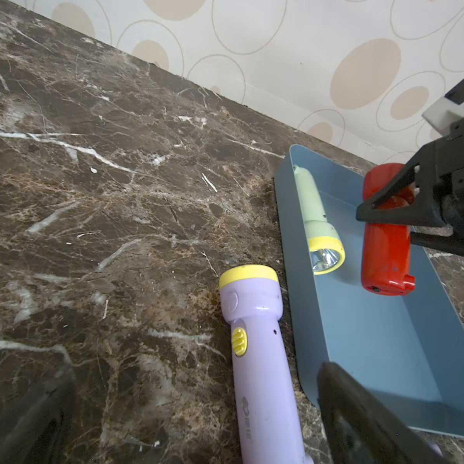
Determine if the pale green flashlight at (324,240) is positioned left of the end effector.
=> no
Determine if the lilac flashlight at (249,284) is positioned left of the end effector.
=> no
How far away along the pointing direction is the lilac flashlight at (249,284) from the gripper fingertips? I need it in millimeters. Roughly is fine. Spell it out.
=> eighty-four millimetres
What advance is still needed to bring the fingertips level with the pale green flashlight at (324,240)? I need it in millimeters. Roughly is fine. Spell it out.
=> one hundred forty-nine millimetres
